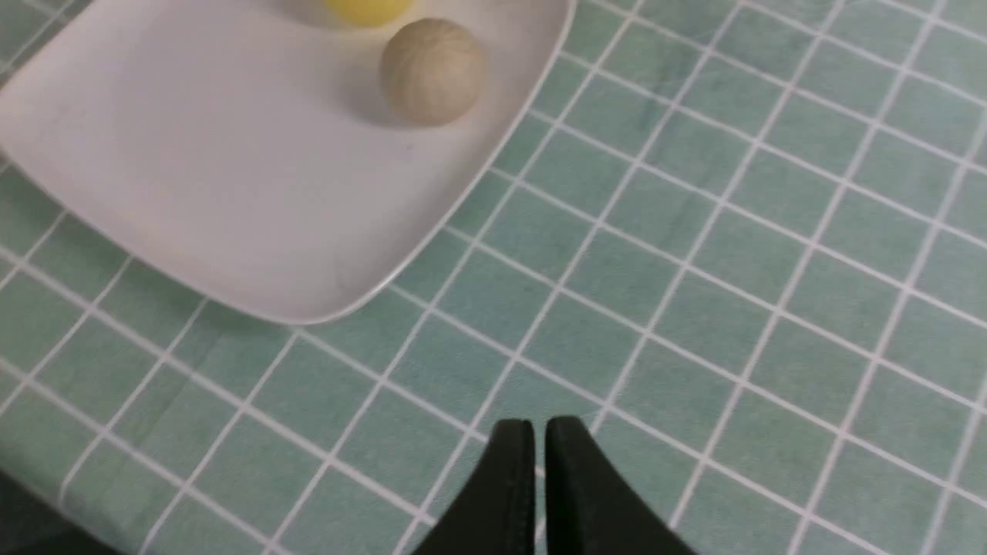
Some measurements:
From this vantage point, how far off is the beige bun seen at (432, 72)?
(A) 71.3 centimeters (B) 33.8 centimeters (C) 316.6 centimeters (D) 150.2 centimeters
(B) 33.8 centimeters
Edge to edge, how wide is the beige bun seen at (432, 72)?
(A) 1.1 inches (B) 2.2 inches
(B) 2.2 inches
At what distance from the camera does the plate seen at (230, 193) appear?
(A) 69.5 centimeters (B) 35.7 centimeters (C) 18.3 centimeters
(B) 35.7 centimeters
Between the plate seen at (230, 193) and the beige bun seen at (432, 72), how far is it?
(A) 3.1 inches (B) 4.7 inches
(B) 4.7 inches
